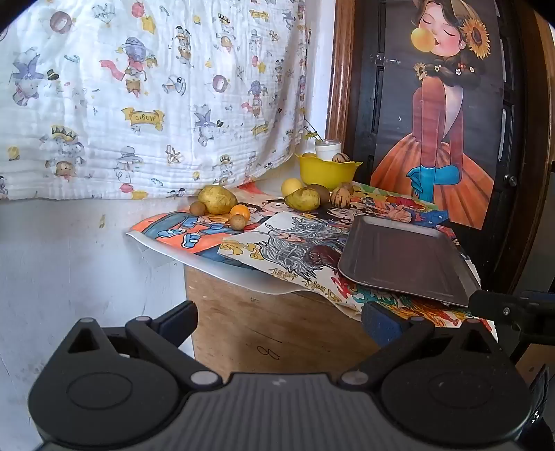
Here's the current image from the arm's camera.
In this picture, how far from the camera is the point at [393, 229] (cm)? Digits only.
48.9

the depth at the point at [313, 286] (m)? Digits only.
0.249

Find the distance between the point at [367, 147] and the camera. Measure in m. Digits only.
1.036

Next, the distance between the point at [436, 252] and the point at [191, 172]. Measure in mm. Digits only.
452

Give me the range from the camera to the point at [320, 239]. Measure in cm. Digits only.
40.3

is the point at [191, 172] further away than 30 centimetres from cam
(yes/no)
yes

